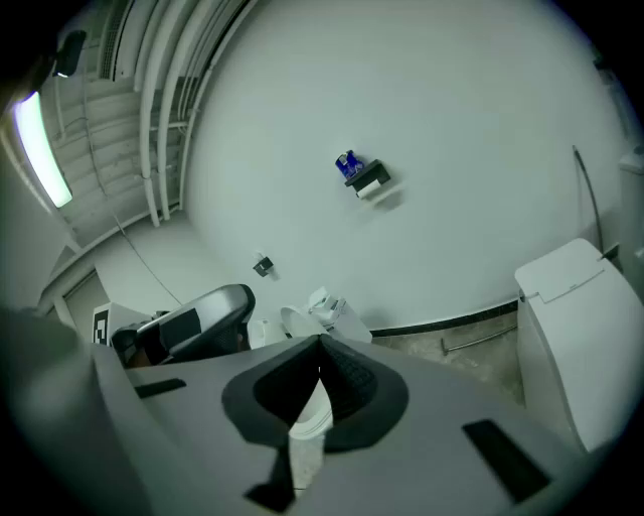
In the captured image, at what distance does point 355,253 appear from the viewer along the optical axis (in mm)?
888

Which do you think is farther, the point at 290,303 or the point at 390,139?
the point at 290,303

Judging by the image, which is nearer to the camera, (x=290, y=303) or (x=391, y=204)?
(x=391, y=204)

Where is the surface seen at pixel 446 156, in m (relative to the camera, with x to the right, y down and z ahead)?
(0.507, -0.413, 0.442)

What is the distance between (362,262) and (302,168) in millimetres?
644

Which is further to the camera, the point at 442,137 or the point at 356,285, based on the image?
the point at 356,285

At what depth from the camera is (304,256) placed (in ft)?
3.625

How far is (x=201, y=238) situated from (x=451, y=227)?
274.2cm

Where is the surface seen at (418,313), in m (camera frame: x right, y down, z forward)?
(0.649, 0.370, 0.884)

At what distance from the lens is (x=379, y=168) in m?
0.597

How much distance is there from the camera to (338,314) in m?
0.700

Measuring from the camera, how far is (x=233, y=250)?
1592 millimetres

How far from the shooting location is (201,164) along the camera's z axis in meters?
1.140

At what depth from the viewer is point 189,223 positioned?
6.112ft

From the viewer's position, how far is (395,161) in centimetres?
55.3

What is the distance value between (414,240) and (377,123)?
1.853ft

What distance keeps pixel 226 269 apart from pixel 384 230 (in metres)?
2.121

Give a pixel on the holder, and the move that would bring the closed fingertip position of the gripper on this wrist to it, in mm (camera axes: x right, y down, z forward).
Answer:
(367, 178), offset (224, -424, 538)
